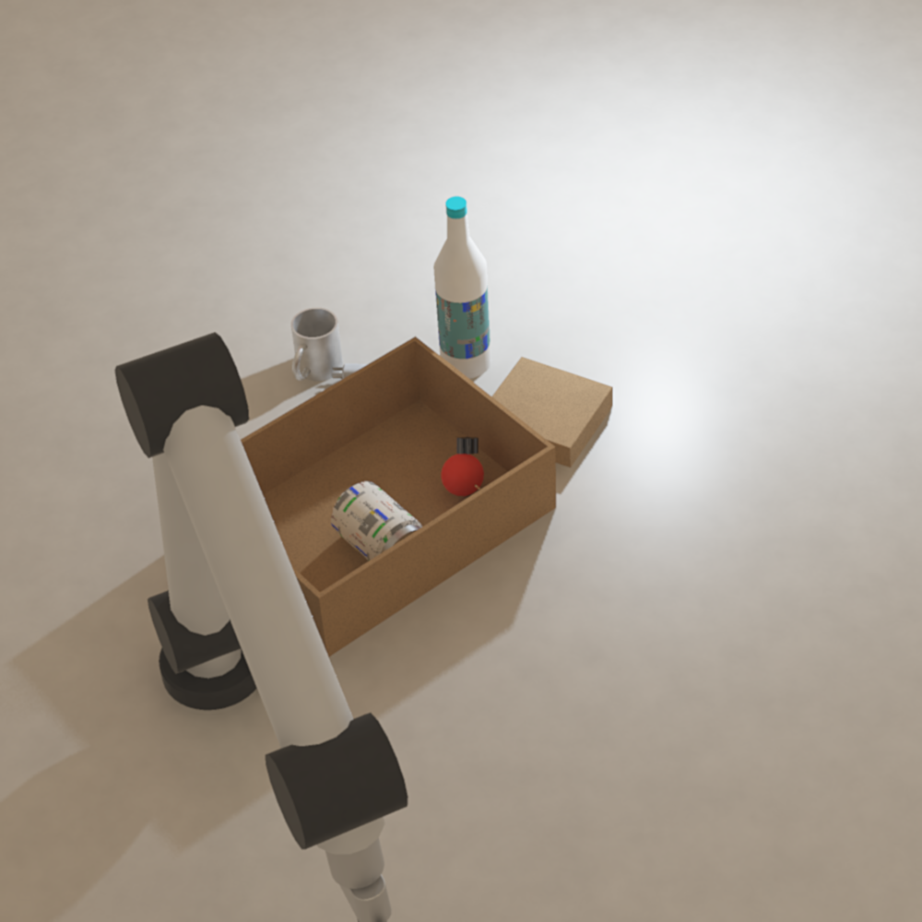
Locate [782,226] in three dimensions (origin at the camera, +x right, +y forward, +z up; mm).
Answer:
(505, 3369, 369)

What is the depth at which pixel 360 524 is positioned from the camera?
286.4 centimetres

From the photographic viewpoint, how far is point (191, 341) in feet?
7.488

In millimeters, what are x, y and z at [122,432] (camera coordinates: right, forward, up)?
(-493, 3114, 41)

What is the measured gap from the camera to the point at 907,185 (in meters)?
3.425

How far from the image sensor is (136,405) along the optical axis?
2.225 m

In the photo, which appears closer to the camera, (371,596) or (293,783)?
(293,783)

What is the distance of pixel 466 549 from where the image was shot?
2.880 metres

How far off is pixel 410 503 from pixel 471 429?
0.147 meters

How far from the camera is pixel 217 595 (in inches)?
102.37

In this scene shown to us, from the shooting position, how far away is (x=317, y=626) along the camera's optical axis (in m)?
2.772

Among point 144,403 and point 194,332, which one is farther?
point 194,332

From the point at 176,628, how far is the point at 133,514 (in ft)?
1.238

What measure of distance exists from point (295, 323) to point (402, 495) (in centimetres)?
33.6

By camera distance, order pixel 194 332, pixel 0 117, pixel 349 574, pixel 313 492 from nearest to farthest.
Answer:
pixel 349 574 < pixel 313 492 < pixel 194 332 < pixel 0 117

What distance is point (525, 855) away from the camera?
2.575 meters

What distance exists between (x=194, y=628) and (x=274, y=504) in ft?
1.225
